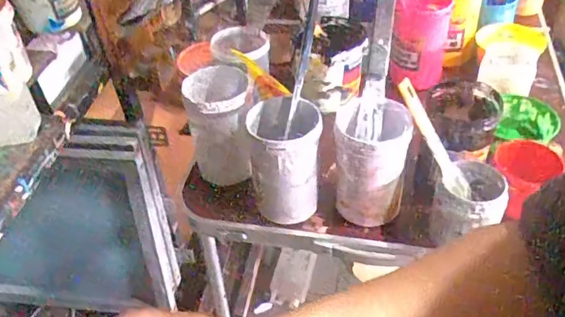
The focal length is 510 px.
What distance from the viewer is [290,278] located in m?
1.353

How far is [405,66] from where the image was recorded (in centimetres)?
88.9

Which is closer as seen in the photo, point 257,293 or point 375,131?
point 375,131

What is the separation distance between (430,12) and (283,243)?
18.01 inches

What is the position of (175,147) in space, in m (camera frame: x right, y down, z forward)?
(-0.225, -0.023, 1.075)

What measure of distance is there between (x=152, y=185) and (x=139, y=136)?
11.9cm

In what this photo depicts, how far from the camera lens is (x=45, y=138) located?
0.763 metres

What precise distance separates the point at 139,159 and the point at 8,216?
33.7cm

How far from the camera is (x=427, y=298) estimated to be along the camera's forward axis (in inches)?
11.53

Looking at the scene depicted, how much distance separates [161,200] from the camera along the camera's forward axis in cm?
113.9

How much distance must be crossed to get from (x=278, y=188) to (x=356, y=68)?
0.275m

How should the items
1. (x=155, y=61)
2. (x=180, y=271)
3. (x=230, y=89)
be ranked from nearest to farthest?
(x=230, y=89) → (x=155, y=61) → (x=180, y=271)

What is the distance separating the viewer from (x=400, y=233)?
670 mm

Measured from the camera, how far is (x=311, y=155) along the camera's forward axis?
63.4 cm

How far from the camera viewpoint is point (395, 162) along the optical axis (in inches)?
24.96

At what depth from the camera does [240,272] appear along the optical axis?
1.315 m

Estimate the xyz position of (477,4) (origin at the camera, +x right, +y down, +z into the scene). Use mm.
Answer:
(352, -279, 924)

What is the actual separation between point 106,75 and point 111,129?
0.112 m

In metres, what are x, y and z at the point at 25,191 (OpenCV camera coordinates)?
(-0.361, 0.046, 0.718)

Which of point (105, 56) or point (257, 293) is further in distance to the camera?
point (257, 293)

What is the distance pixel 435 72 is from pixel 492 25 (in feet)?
0.512

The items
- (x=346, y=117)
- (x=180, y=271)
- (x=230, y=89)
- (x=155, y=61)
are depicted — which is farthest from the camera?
(x=180, y=271)
